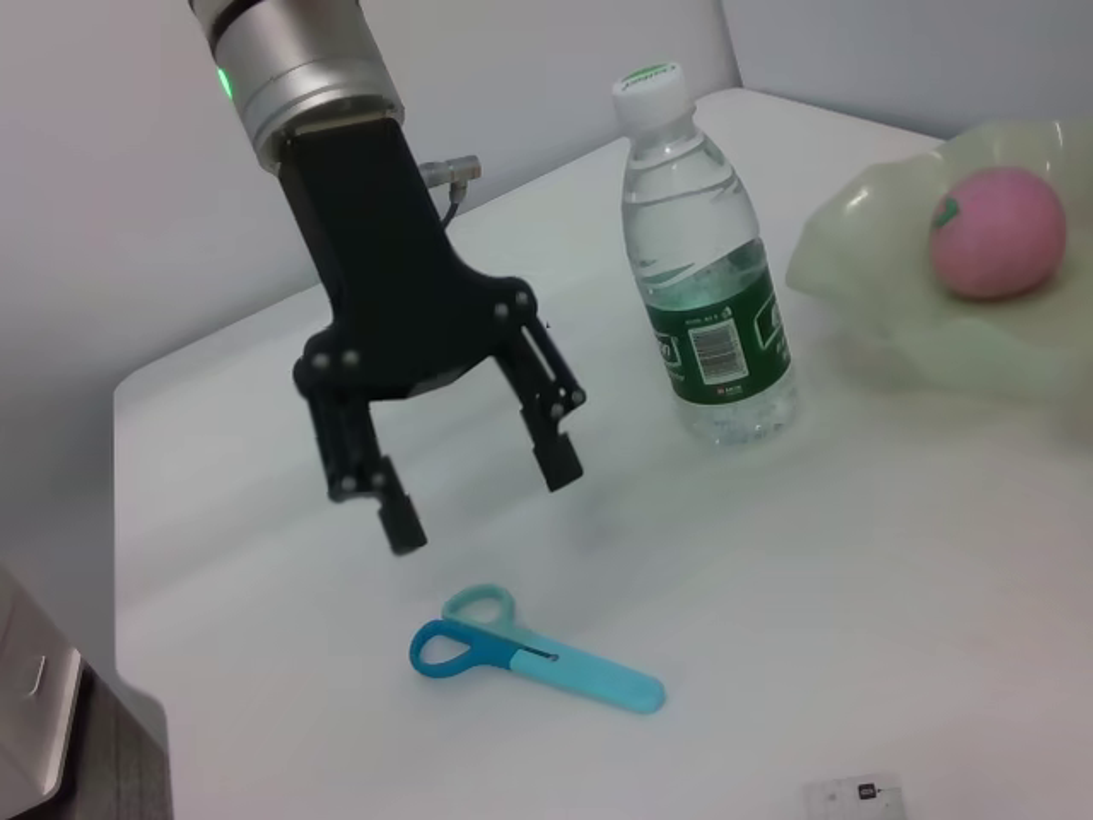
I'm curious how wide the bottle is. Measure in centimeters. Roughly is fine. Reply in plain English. Maybe 6 centimetres.
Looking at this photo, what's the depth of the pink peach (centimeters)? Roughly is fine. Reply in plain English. The depth is 50 centimetres.
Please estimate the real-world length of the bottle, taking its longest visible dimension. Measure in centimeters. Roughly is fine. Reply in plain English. About 18 centimetres, I think.
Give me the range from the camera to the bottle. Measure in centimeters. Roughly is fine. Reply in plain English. That's 45 centimetres.
